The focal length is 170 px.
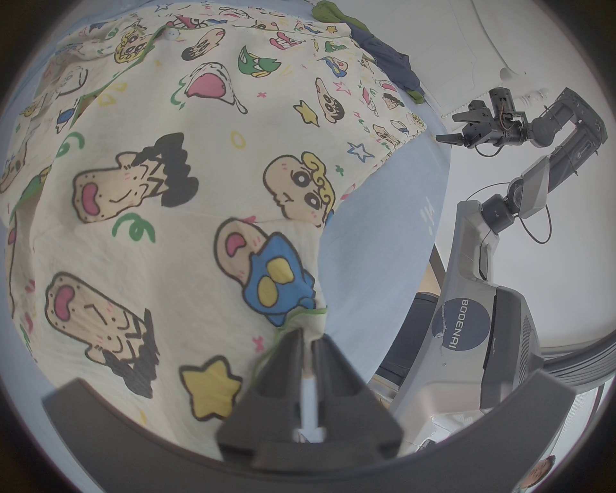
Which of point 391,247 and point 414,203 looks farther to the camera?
point 414,203

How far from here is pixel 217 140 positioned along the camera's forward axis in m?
0.07

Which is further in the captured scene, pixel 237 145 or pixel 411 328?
pixel 411 328

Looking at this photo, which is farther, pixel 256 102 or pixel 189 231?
pixel 256 102

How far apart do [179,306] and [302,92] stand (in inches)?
6.57

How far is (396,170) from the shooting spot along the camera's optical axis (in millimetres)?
157

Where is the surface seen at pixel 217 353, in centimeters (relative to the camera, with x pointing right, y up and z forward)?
(-3.7, -4.4, 5.6)

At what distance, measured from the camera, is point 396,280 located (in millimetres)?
122

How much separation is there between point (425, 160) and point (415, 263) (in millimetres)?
203

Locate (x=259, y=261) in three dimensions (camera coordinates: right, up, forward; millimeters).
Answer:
(-19, -6, 66)

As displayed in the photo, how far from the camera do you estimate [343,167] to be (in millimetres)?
103

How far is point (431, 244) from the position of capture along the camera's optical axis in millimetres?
165

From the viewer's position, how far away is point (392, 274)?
4.75 inches

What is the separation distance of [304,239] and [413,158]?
22.3 cm

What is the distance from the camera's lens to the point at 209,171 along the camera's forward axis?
65 millimetres

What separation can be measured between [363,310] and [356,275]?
0.02 meters

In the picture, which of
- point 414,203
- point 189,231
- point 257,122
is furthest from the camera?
point 414,203

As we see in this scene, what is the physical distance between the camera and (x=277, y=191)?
7.7 centimetres

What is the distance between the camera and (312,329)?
0.240 ft

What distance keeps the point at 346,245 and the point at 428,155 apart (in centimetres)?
29.5

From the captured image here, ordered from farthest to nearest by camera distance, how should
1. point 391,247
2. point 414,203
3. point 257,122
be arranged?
point 414,203
point 391,247
point 257,122

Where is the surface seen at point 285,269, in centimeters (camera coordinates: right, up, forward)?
(-0.9, -1.0, 7.0)

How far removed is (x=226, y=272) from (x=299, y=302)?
3.3 centimetres
